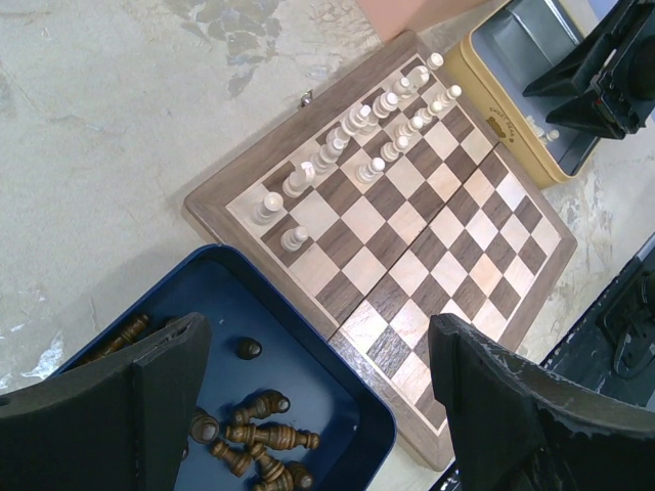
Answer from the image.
What's the camera depth reading for the spot at pixel x=430, y=300?
(A) 783 mm
(B) 1664 mm
(C) 173 mm
(D) 368 mm

D

From the camera's point of view, how much farther is the spot at pixel x=609, y=124 than the spot at pixel x=131, y=465?
(A) 40 mm
(B) 79 mm
(C) 160 mm
(D) 320 mm

D

Depth to the spot at pixel x=121, y=43, please.
(A) 337 mm
(B) 107 mm
(C) 61 mm
(D) 190 mm

A

Estimate how far from the lens the spot at pixel x=1, y=33 is.
(A) 306 mm
(B) 212 mm
(C) 441 mm
(D) 635 mm

A

